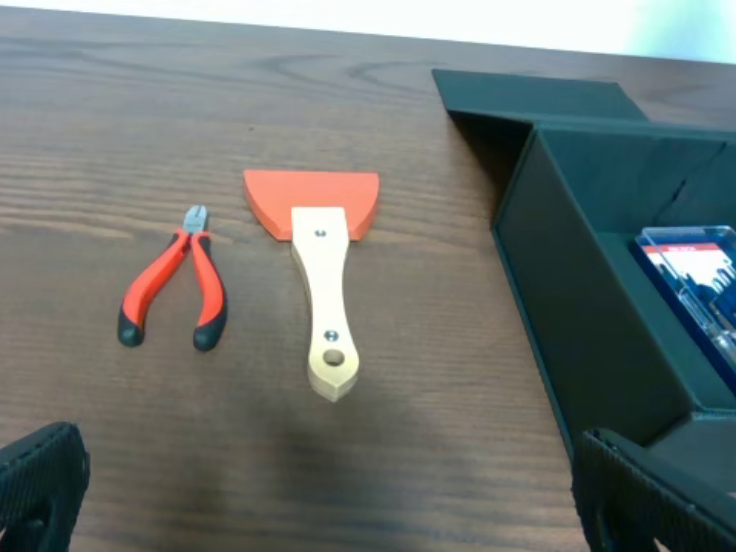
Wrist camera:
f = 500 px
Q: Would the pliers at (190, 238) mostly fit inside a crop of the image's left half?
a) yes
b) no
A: a) yes
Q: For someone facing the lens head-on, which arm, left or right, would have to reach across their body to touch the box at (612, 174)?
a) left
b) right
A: b) right
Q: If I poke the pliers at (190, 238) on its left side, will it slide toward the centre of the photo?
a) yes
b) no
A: a) yes
